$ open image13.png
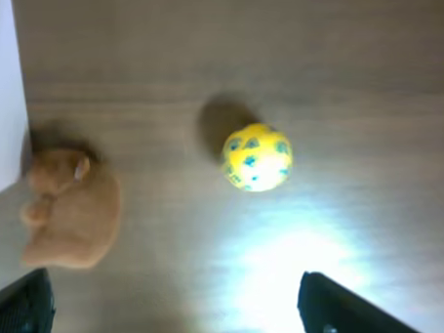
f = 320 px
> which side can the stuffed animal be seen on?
left
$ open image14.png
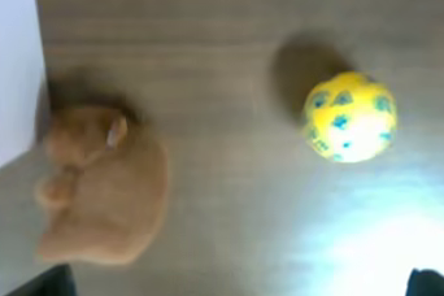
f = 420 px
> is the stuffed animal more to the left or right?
left
